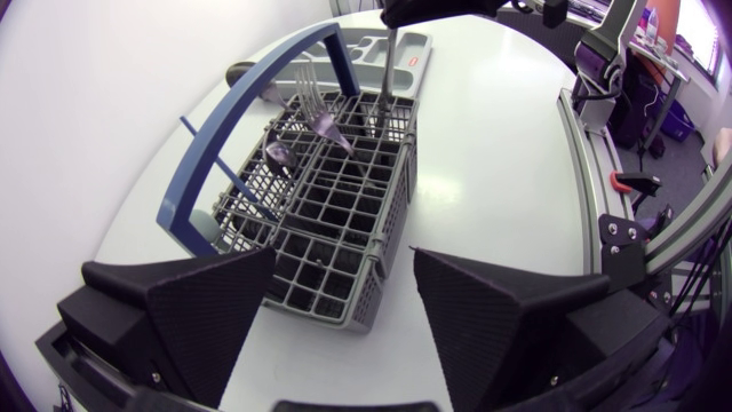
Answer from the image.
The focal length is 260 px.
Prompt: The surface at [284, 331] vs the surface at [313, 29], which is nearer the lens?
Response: The surface at [313, 29]

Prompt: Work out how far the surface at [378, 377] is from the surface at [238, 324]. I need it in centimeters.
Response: About 20.6 cm

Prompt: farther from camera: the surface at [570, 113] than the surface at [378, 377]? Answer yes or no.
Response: Yes

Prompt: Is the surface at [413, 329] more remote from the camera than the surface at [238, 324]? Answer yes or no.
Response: Yes

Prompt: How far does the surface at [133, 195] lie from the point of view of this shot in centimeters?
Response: About 45.6 cm

